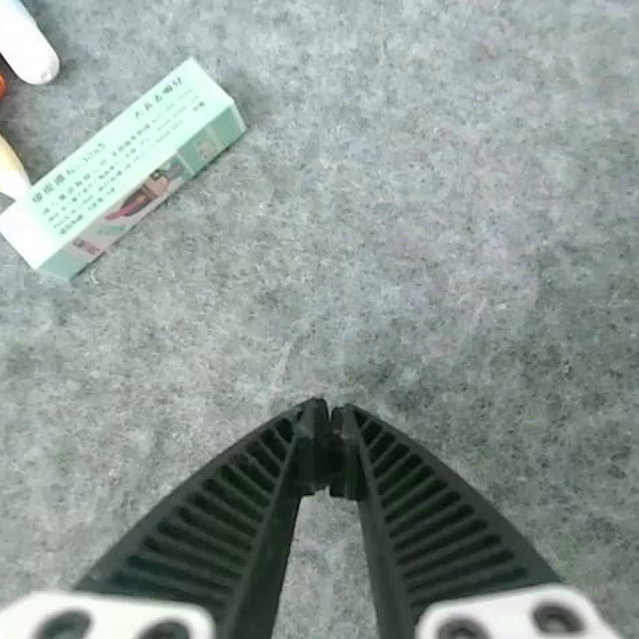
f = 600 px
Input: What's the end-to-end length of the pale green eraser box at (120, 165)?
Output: Roughly 5.8cm.
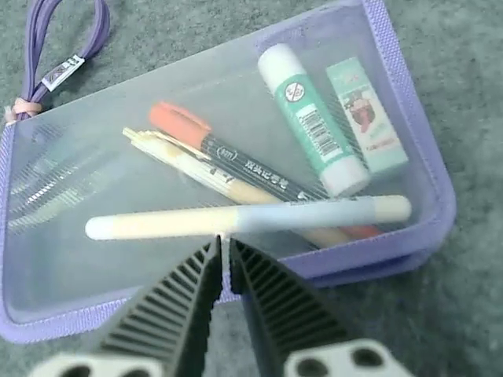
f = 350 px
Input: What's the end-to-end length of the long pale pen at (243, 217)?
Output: Roughly 14.9cm.
